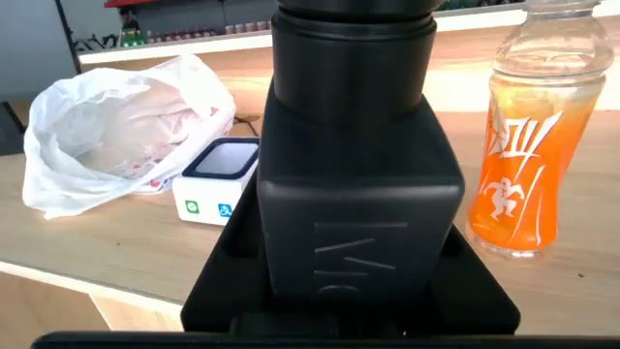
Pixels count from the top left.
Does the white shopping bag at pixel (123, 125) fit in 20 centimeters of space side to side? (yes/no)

No.

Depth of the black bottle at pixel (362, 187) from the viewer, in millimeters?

About 55 millimeters.

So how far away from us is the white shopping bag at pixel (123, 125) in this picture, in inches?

About 25.5 inches.

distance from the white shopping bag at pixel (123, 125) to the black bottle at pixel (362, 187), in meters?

About 0.716 meters.

